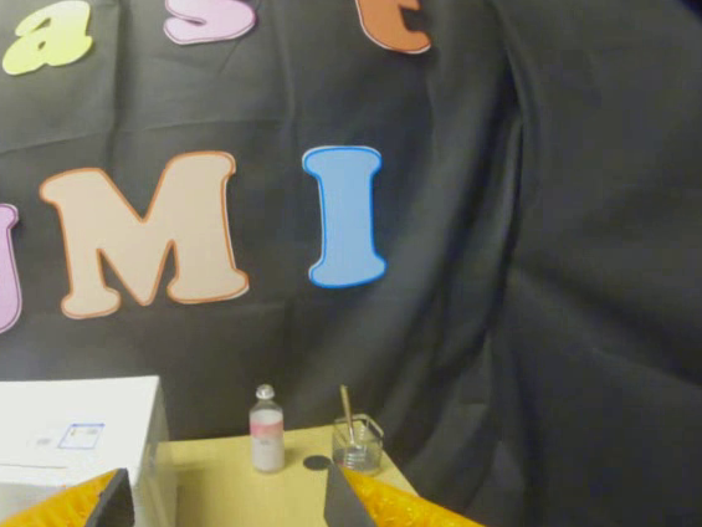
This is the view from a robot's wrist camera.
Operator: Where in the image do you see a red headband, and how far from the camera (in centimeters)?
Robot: I can't tell, because I don't see any red headband.
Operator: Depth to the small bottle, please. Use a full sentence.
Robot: In this image, the depth of the small bottle is roughly 61.7 centimetres.
